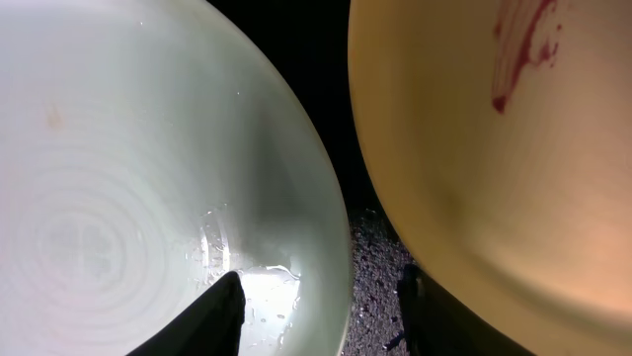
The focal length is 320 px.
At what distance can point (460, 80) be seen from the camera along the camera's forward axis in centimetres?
8.8

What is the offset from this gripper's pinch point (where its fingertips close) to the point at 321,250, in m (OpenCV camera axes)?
(0.003, -0.012, 0.006)

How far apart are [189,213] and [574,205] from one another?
0.118m

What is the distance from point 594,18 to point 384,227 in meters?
0.082

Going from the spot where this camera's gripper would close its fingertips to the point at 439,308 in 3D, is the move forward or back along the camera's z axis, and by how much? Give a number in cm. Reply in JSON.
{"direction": "back", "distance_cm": 2.7}

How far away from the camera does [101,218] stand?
0.110 metres

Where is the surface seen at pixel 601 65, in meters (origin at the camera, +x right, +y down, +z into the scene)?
(0.077, -0.030, 0.085)

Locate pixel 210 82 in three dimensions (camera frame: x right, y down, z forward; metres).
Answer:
(-0.031, -0.028, 0.096)

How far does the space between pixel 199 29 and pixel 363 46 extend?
0.155 ft

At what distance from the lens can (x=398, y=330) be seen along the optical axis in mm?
118

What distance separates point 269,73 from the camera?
0.089m

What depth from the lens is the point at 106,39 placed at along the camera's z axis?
9.6 cm

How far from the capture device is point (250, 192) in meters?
0.103

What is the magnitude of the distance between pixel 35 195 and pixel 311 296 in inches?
3.93

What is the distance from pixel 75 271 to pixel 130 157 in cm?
4.8

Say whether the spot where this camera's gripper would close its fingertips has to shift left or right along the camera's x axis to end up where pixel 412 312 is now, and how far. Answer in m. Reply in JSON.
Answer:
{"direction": "right", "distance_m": 0.027}

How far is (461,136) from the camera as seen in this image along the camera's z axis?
0.091 metres

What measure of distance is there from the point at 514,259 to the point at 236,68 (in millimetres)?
100

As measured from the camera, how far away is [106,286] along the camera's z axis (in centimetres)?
11.4

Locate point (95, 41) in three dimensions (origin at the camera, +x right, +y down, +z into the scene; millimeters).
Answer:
(-66, -41, 96)

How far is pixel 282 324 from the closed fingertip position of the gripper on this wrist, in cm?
2.8

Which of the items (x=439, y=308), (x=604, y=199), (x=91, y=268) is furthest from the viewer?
(x=91, y=268)

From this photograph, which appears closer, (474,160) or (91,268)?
(474,160)

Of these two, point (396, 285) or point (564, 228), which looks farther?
point (396, 285)

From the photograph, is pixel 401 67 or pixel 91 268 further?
pixel 91 268

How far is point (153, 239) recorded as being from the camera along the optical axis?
11.1 centimetres

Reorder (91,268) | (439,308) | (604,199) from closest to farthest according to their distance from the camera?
(439,308), (604,199), (91,268)
